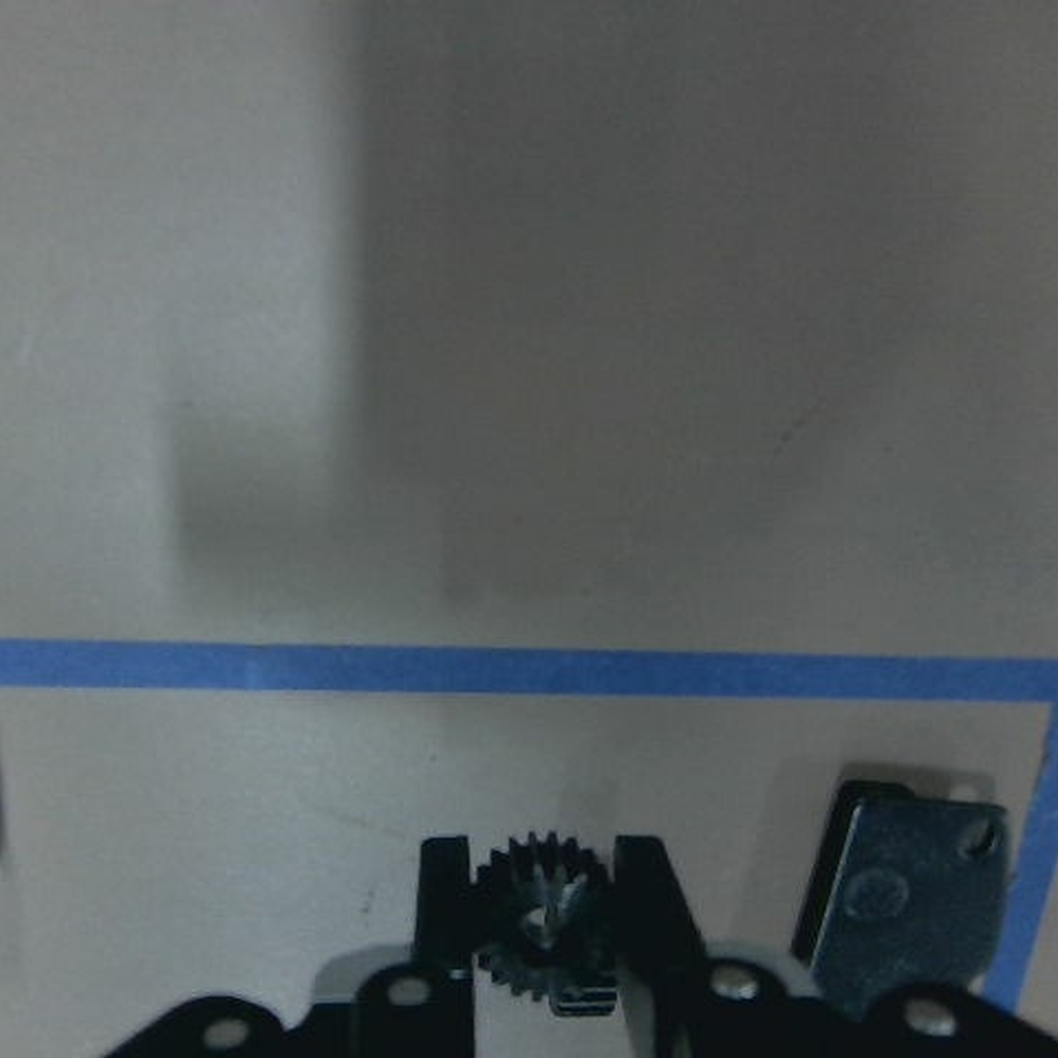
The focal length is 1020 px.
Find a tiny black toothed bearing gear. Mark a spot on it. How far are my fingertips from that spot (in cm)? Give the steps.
Where the fingertips would meet: at (541, 899), depth ≈ 16.0 cm
Tiny black toothed bearing gear: at (547, 891), depth ≈ 14.1 cm
Forward = object depth - fingertip depth = 14.1 - 16.0 = -1.9 cm
Right of the fingertips ≈ -0.1 cm
Down from the fingertips ≈ -0.8 cm
Straight-line distance = √(forward² + right² + down²) = √((-1.9)² + (-0.1)² + (-0.8)²) = 2.1 cm
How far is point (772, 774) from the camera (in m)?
0.213
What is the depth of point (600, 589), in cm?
19.7
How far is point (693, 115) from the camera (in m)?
0.173
